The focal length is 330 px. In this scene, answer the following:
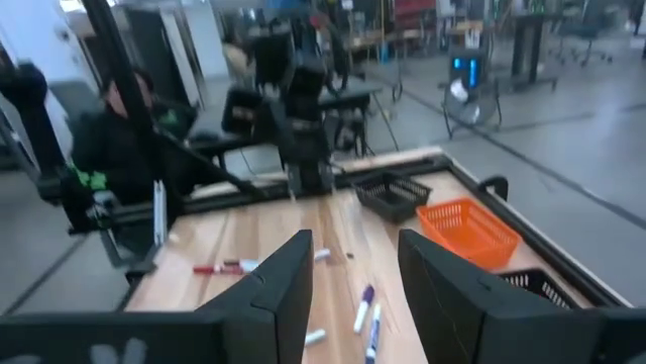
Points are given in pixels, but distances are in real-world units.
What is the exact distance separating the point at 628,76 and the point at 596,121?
174.1 cm

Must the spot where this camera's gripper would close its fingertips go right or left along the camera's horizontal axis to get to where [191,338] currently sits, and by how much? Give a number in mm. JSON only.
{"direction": "left", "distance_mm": 26}

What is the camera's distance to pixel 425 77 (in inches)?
184.26

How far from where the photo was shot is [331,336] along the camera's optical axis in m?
0.47

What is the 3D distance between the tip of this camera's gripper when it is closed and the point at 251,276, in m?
0.04

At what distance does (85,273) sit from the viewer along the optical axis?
6.950 ft

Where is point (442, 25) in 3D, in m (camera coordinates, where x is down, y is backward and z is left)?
(-2.134, -4.419, -1.609)

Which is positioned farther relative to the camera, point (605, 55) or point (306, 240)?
point (605, 55)

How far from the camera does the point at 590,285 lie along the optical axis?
46.3cm

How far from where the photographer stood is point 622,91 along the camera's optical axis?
3738mm

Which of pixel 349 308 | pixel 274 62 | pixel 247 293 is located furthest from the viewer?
pixel 349 308

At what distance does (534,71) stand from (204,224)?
4602 mm

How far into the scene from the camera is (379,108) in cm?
424.2

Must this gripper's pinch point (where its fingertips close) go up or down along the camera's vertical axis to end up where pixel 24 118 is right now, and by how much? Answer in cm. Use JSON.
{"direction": "up", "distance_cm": 16.8}

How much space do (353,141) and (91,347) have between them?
45.5cm

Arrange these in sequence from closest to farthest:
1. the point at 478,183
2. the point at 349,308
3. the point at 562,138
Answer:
the point at 349,308, the point at 478,183, the point at 562,138

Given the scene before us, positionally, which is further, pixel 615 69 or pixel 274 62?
pixel 615 69

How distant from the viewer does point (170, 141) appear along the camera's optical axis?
30.13 inches

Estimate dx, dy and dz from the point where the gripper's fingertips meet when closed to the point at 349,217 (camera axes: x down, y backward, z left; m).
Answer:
(0.058, -0.628, -0.047)

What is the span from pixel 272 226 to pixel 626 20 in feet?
18.43

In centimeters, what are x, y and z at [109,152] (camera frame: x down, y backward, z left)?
(-12.6, -131.4, 86.5)

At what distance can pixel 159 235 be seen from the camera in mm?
760

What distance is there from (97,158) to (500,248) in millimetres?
1434

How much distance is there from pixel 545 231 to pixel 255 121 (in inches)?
78.84

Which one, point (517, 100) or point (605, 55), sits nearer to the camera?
point (517, 100)

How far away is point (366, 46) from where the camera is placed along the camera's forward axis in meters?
4.61

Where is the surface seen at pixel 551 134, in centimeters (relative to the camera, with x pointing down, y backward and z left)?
(-44.7, -300.4, -210.4)
